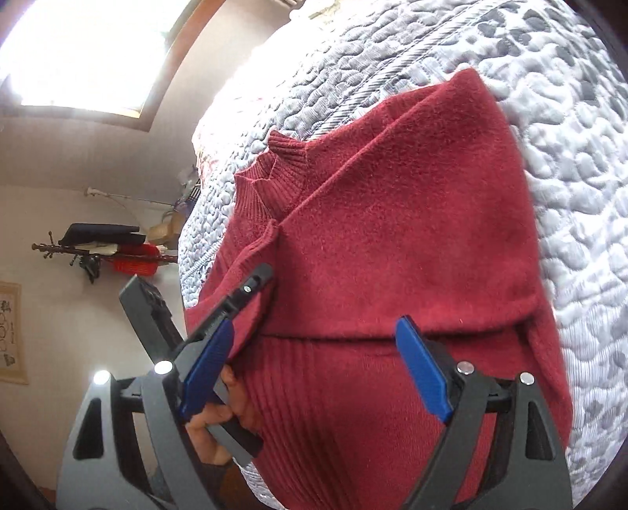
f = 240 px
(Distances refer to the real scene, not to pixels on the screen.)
Q: Kindly provide the distance between the spot at pixel x=203, y=363 and the spot at pixel x=347, y=381. Round it.
A: about 17 centimetres
Q: what's the real distance the spot at pixel x=313, y=447 to the spot at pixel x=434, y=159
Round it.
A: about 33 centimetres
Q: What's the camera depth reading for the spot at pixel x=117, y=203? Round it.
A: about 182 centimetres
Q: Compare the depth of the spot at pixel x=313, y=447 and the spot at pixel x=360, y=173. Which is farther?
A: the spot at pixel x=313, y=447
Q: dist the spot at pixel x=360, y=173 to the spot at pixel x=446, y=289? Round it.
A: about 11 centimetres
Q: What's the depth of the spot at pixel x=434, y=159 in this frame? Round it.
A: about 15 centimetres
Q: What's the depth to the spot at pixel x=446, y=289? Round it.
A: about 14 centimetres
Q: Say the depth of the spot at pixel x=203, y=363. Round it.
A: about 8 centimetres
